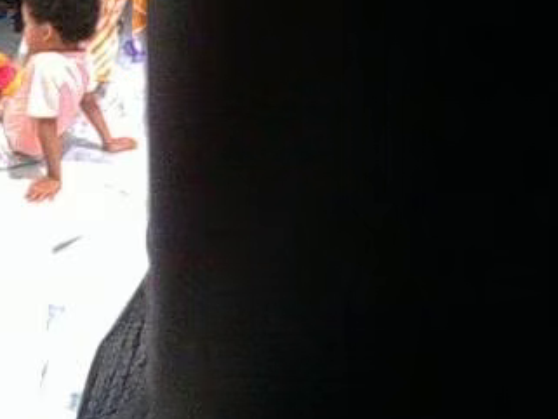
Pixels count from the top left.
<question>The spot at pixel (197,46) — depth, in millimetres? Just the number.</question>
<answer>65</answer>
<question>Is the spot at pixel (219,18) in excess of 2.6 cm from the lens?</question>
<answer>yes</answer>
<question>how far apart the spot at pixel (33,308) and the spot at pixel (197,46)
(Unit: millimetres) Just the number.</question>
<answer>1288</answer>
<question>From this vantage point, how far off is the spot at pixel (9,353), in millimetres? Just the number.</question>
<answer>1158</answer>
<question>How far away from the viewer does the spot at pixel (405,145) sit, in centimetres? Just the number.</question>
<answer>6.6</answer>
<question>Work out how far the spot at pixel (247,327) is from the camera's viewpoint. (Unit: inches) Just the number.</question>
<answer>2.8</answer>
